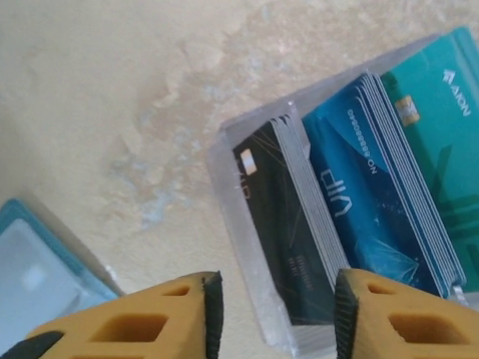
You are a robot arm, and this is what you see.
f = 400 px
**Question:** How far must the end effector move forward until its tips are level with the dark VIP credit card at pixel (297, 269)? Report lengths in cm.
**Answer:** Close to 5.4 cm.

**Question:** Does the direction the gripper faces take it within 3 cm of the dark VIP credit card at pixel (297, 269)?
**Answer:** No

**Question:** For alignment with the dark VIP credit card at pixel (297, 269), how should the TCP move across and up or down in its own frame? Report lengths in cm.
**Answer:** Shift 0.7 cm right and 4.6 cm down.

